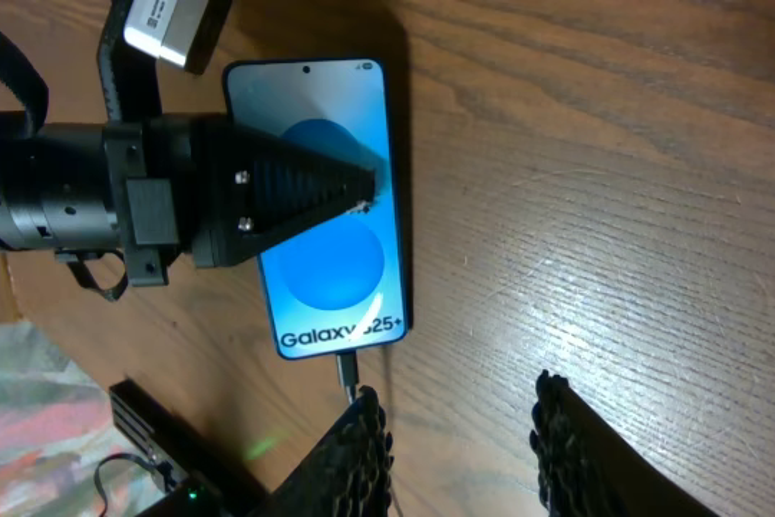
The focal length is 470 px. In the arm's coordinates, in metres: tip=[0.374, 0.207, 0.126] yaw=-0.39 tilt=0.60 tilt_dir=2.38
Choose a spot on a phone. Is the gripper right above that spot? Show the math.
Phone: pixel (313, 101)
Going straight down, the gripper lands at: (611, 278)
Error right in the image ~ -0.137 m
Error up in the image ~ 0.078 m
Image right, in the arm's axes = (cos(yaw), sin(yaw)) = (cos(-0.39), sin(-0.39)) = (0.925, -0.380)
Image up, in the arm's axes = (-sin(yaw), cos(yaw)) = (0.380, 0.925)
Move = error right * image right + error up * image up = -0.137 * (0.925, -0.380) + 0.078 * (0.380, 0.925) = (-0.097, 0.124) m
Target = tip + move = (0.374, 0.207) + (-0.097, 0.124) = (0.277, 0.331) m
Length of the move = sqrt((-0.097)**2 + 0.124**2) = 0.157 m
Lined up (within 0.02 m)? 0.157 >= 0.02, so no
